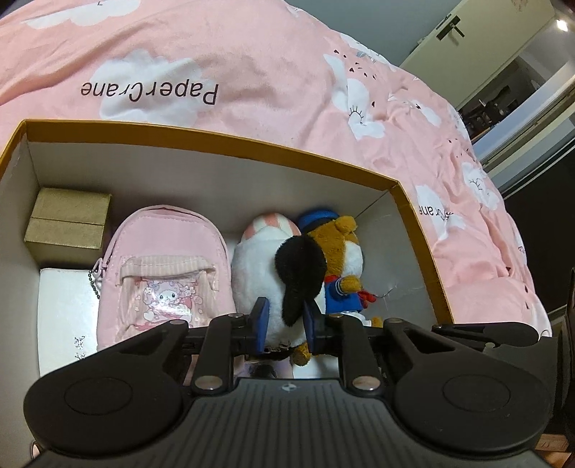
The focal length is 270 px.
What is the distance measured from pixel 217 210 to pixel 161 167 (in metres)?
0.065

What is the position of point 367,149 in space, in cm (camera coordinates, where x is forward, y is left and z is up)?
(39.6, -12.4, 14.2)

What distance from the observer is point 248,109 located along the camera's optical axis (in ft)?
0.915

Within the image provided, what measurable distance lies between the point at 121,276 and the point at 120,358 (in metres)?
0.087

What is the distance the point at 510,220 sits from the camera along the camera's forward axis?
2.007ft

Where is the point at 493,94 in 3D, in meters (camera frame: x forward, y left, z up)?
(2.908, -3.344, 2.362)

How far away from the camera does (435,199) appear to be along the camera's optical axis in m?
0.447

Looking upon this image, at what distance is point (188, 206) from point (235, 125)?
0.437ft

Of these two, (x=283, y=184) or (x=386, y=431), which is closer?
(x=386, y=431)

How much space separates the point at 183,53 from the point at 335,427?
350 millimetres

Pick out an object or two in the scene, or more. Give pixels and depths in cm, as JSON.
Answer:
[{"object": "pink bedspread", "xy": [252, 61], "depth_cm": 26.7}, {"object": "white dog plush", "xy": [268, 274], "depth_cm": 16.5}, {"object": "small gold box", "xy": [68, 223], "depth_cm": 12.5}, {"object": "pink mini backpack", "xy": [162, 266], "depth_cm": 14.7}, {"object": "orange-rimmed box", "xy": [223, 139], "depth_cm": 14.4}, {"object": "white box", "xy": [65, 299], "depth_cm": 12.7}]

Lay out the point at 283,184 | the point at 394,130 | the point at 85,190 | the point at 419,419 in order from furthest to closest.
the point at 394,130, the point at 283,184, the point at 85,190, the point at 419,419

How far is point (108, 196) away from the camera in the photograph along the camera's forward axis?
14.8cm

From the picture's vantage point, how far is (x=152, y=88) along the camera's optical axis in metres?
0.238

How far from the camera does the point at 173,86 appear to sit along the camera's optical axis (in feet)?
0.819

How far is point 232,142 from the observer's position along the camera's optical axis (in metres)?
0.148

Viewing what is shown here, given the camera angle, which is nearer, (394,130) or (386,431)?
(386,431)

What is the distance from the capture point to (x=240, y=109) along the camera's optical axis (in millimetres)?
278
